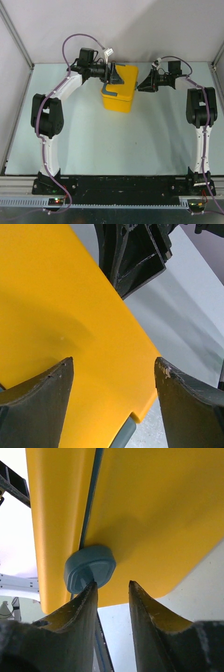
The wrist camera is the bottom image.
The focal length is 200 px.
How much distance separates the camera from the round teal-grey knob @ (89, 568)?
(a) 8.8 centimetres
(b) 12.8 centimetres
b
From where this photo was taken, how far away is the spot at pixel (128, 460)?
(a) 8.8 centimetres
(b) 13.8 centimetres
a
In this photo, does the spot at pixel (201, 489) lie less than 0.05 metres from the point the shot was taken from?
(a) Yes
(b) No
b
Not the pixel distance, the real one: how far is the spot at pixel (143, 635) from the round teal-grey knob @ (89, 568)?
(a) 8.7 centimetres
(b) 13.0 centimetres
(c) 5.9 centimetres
c
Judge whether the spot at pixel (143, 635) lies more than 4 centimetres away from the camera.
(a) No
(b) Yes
b
